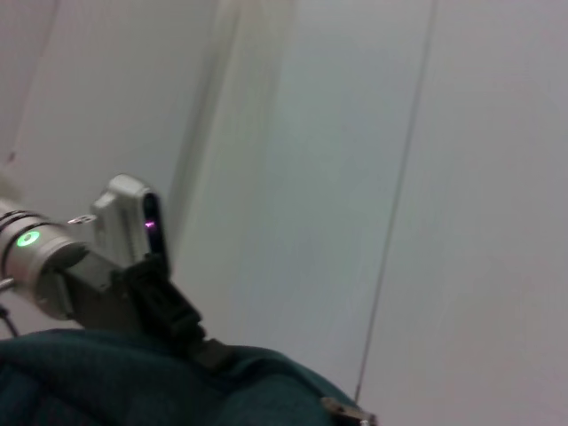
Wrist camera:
**The spot at pixel <511, 307> and the spot at pixel <320, 285>: how much farther off is the second one? Reply in plain English.**
The distance from the camera to the spot at pixel <320, 285> minus the distance to the spot at pixel <511, 307> comes out to 24.8 centimeters.

**The spot at pixel <490, 131> and the spot at pixel <50, 75>: how much farther off is the second one? Reply in plain English.**
The distance from the camera to the spot at pixel <50, 75> minus the distance to the spot at pixel <490, 131> comes out to 77.5 centimeters.

**The spot at pixel <360, 43> and the spot at pixel <130, 43>: how much farther off is the second one? Reply in plain English.**
The distance from the camera to the spot at pixel <130, 43> minus the distance to the spot at pixel <360, 43> comes out to 57.9 centimeters.

